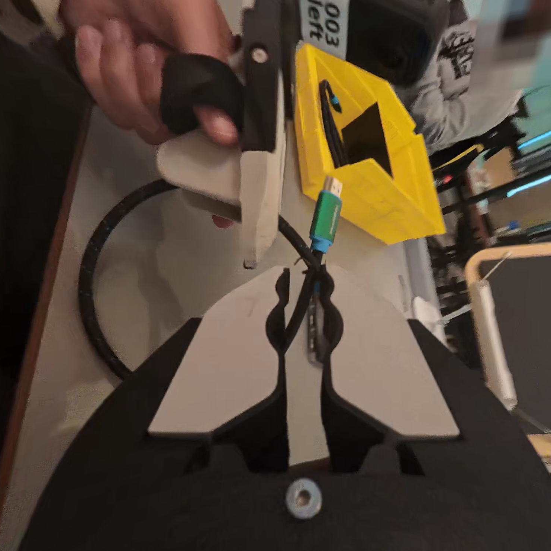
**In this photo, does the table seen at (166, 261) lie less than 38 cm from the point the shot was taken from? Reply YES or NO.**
YES

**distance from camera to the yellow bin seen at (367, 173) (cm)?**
34.4 cm

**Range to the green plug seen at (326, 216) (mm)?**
168 mm

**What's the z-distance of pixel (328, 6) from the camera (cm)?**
17.0 cm

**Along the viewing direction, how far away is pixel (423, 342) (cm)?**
8.0 cm

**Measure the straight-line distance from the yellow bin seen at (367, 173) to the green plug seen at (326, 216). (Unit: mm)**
210 mm

